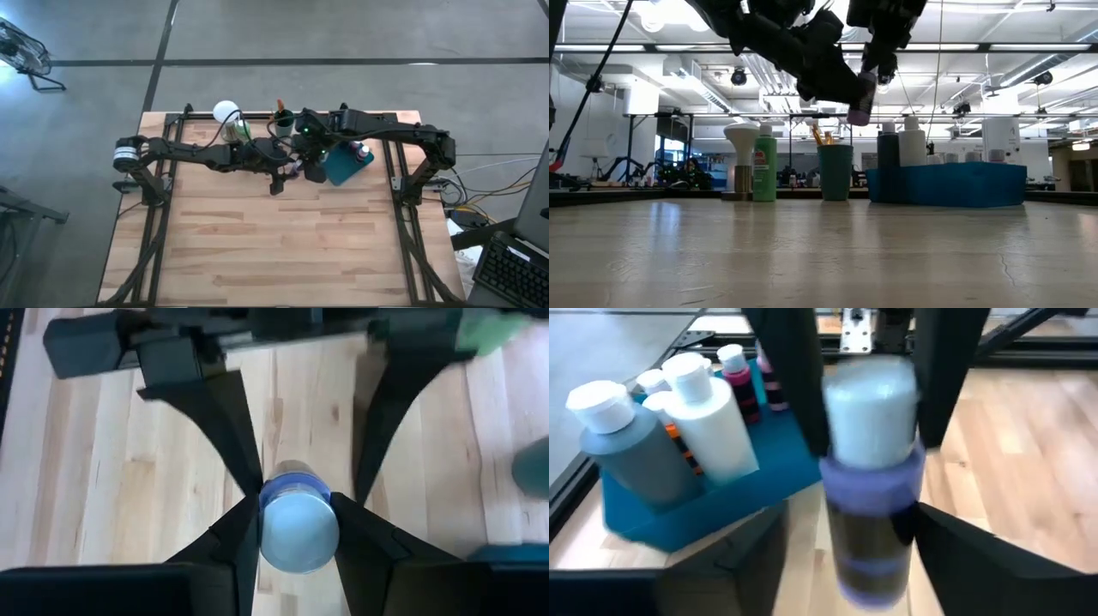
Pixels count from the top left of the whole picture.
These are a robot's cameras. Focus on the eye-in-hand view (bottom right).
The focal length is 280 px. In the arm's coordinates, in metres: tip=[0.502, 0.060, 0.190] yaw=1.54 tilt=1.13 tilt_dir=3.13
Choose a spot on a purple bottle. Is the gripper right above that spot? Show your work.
Purple bottle: at (873, 479)
Going straight down, the gripper lands at: (851, 513)
Offset right in the image ≈ 0.004 m
Offset up in the image ≈ -0.015 m (measured in the arm's xy plane; from this camera angle, the point appears above the landing spot)
Image right, in the arm's axes = (cos(yaw), sin(yaw)) = (cos(1.54), sin(1.54)) = (0.031, 1.000)
Image up, in the arm's axes = (-sin(yaw), cos(yaw)) = (-1.000, 0.031)
Move = offset right * image right + offset up * image up = 0.004 * (0.031, 1.000) + (-0.015) * (-1.000, 0.031) = (0.015, 0.004) m
New position = tip + move = (0.502, 0.060) + (0.015, 0.004) = (0.517, 0.064) m
Distance to move = sqrt(0.015^2 + 0.004^2) = 0.016 m
Lined up (within 0.02 m)? 0.016 < 0.02, so yes
